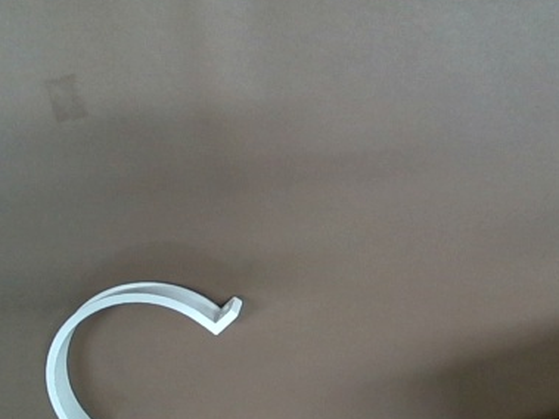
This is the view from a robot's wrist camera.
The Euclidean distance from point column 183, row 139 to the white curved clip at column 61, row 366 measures 21.1 centimeters.
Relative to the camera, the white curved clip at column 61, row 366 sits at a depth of 45.7 centimeters.
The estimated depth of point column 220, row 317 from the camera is 43.1 centimeters.
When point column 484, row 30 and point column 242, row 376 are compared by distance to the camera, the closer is point column 484, row 30.
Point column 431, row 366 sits 45.7 centimeters from the camera.
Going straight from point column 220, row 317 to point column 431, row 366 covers 17.8 centimeters.
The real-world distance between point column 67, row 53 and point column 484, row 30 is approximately 28.5 centimeters.
